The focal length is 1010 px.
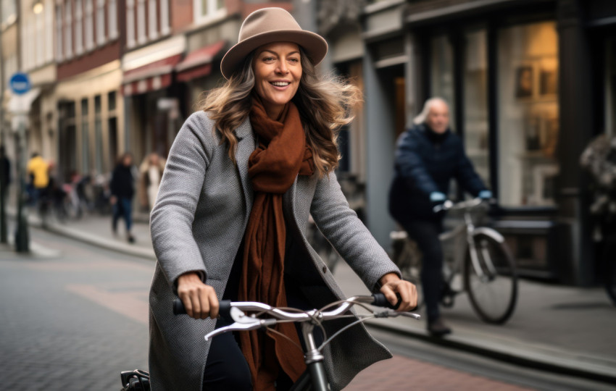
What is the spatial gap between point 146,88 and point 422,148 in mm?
19956

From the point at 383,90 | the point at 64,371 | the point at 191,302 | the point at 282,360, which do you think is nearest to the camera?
the point at 191,302

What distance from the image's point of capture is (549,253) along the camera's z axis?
11375mm

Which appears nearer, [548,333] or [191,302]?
[191,302]

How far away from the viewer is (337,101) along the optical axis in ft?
11.3

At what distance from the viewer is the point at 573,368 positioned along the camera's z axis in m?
6.40

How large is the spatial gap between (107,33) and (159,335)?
1221 inches

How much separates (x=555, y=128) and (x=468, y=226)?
13.0 ft

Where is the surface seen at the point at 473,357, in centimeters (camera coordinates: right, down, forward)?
(118, 115, 719)

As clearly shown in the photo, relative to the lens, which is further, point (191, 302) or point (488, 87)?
point (488, 87)

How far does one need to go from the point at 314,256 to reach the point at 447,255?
555 cm

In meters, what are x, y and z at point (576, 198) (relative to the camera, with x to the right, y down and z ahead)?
(2.95, 0.04, 11.11)

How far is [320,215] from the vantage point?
3.36 m

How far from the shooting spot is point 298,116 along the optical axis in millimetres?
3307

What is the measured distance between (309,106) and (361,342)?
81 cm

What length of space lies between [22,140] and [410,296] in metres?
14.9

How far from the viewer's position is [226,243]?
3.10m

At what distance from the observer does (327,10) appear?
55.7ft

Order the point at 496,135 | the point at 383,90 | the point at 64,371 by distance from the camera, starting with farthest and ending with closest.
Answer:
the point at 383,90 → the point at 496,135 → the point at 64,371

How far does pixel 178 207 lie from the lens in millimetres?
2955

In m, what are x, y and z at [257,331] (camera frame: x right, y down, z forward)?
(-0.16, 0.42, 3.14)

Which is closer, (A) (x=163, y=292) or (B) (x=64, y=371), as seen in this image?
(A) (x=163, y=292)

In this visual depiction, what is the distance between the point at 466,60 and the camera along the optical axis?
13547 millimetres
